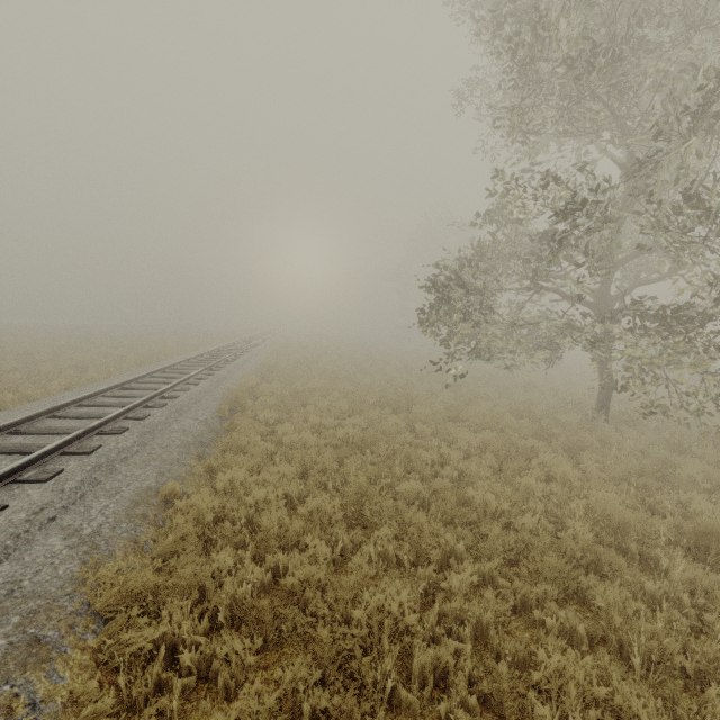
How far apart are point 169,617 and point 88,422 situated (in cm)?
615

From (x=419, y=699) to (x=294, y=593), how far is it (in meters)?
1.80

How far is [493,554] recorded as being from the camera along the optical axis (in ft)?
16.5

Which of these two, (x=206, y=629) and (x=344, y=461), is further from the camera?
(x=344, y=461)

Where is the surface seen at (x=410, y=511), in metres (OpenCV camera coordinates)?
(0.81, 2.46, 5.85)

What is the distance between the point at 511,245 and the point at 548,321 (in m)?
4.45

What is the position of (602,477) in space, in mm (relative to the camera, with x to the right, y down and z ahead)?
(5303, 2572, 7875)

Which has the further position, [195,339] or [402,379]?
[195,339]

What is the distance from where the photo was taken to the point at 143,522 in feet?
16.2

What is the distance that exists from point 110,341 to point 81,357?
10.3 meters

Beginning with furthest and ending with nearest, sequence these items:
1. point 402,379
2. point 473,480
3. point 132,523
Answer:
point 402,379, point 473,480, point 132,523

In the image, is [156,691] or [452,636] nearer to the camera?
[156,691]

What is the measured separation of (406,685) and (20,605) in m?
3.64

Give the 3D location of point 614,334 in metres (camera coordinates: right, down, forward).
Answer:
(6.36, -0.63, 8.98)

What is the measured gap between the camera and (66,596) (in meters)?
3.56

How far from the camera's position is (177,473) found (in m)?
6.42

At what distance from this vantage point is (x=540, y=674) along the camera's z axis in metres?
3.05

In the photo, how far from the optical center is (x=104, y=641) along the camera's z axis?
328 cm

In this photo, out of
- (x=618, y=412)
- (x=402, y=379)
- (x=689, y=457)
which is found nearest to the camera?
(x=689, y=457)

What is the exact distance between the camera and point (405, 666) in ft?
11.5

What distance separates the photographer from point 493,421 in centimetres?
1139

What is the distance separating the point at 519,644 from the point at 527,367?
89.1ft
